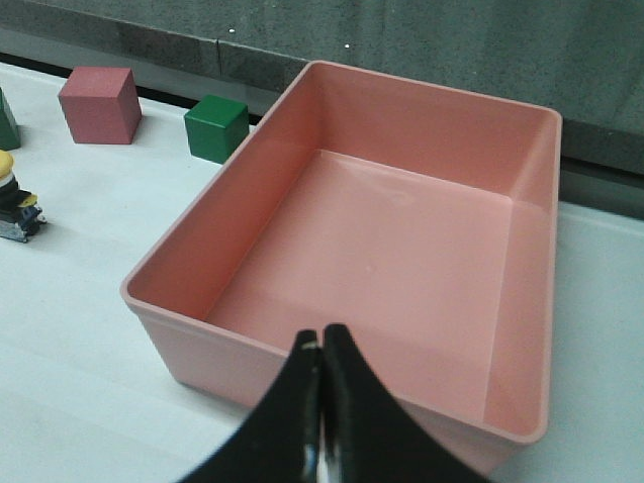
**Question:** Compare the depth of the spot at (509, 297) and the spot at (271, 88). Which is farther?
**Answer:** The spot at (271, 88)

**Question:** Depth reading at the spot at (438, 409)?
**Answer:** 24.7 cm

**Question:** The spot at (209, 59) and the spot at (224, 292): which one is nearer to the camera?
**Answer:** The spot at (224, 292)

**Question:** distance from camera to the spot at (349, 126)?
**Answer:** 52.1 cm

